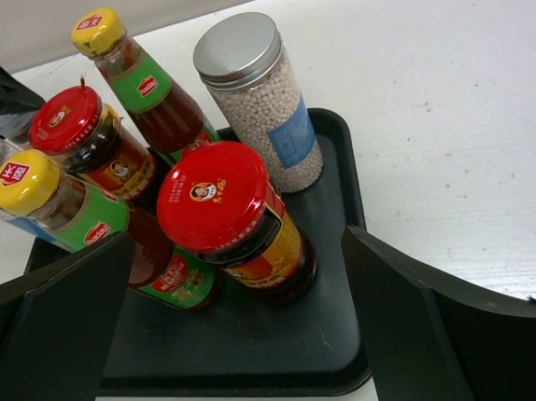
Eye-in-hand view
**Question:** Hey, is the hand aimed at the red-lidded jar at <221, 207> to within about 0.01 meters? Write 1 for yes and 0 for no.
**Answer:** 0

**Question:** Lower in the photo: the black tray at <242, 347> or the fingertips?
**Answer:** The black tray at <242, 347> is lower in the photo.

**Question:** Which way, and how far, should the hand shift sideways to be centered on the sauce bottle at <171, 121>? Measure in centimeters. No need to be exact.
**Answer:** Something like 5 centimeters left.

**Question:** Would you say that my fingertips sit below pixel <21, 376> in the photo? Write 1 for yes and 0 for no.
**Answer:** 0.

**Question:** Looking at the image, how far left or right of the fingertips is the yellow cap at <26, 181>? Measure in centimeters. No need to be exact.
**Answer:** Around 10 centimeters left.

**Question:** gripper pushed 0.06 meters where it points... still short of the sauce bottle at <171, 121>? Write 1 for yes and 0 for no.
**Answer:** 1

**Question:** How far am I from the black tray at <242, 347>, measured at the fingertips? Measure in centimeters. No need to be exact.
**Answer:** Around 17 centimeters to the black tray at <242, 347>.

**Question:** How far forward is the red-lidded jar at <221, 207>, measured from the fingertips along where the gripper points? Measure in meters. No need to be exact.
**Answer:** 0.03 meters in the pointing direction.

